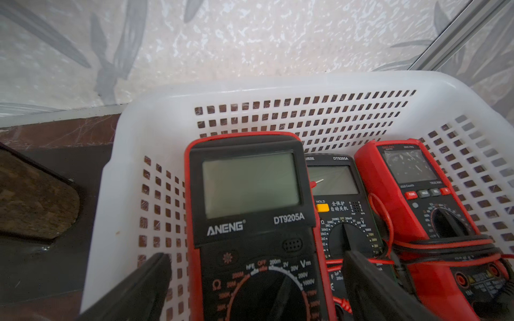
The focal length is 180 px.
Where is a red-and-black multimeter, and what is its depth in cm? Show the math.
Position in the image: (259, 275)
Edges: (187, 230), (319, 225)
Apparent span = √((319 - 187)² + (230 - 225)²) = 132 px
True span ≈ 8.2 cm
Depth = focal length × true span / apparent span = 180 × 8.2 / 132 = 11.2 cm
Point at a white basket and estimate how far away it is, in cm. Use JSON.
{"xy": [340, 109], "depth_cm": 20.1}
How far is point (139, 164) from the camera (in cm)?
11.8
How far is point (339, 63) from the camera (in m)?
0.345
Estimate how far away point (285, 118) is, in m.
0.187
